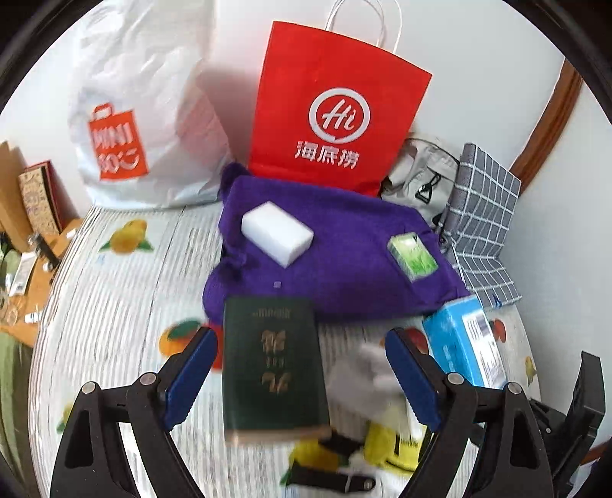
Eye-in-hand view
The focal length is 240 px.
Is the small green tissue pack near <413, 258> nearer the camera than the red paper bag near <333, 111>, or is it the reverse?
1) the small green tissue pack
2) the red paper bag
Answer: 2) the red paper bag
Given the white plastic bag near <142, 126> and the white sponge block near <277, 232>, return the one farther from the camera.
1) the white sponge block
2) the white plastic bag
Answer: 1) the white sponge block
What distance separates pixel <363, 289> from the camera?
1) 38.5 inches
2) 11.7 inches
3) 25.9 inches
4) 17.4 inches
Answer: 2) 11.7 inches
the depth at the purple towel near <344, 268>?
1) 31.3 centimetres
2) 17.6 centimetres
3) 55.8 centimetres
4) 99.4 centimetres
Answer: 1) 31.3 centimetres
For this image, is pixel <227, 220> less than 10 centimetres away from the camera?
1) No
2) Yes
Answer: 1) No
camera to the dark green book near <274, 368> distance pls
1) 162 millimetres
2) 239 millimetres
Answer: 1) 162 millimetres
